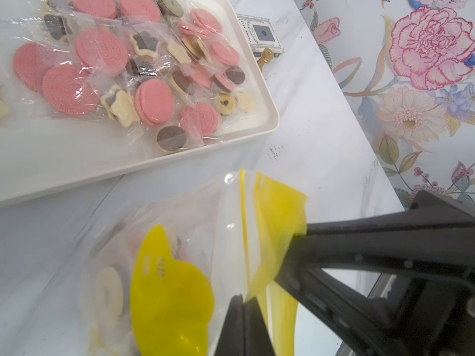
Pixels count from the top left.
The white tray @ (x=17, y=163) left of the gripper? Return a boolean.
true
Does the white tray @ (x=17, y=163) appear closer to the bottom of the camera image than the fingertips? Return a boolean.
false
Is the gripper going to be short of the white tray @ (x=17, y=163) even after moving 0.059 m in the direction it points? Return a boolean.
true
